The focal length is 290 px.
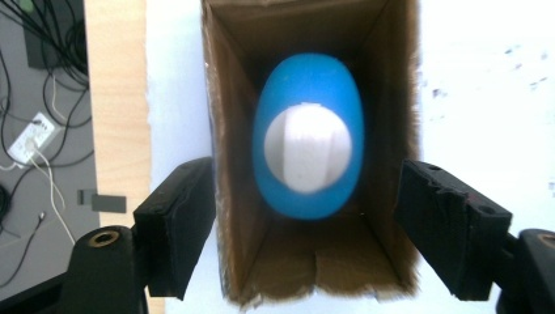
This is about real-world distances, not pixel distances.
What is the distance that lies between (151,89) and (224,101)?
0.21 m

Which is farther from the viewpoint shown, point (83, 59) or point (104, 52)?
point (83, 59)

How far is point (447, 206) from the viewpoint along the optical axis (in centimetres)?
7.4

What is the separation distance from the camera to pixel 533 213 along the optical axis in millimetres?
280

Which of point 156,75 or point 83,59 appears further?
point 83,59

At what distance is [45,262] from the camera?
43.11 inches

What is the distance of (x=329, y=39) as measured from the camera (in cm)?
19.8

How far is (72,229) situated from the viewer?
1078 mm

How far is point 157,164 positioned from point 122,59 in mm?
133

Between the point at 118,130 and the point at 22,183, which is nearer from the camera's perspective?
the point at 118,130

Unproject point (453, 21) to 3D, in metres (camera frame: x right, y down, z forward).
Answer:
(0.173, -0.134, 0.277)

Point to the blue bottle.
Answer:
[305,136]

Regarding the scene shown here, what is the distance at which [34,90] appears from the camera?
1060 mm

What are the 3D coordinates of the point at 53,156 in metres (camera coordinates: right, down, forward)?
(-0.854, -0.004, 1.070)

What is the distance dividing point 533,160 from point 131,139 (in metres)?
0.43

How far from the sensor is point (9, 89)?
107.4cm

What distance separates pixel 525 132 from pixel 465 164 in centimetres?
6.3

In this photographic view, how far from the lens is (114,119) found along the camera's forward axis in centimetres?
34.1
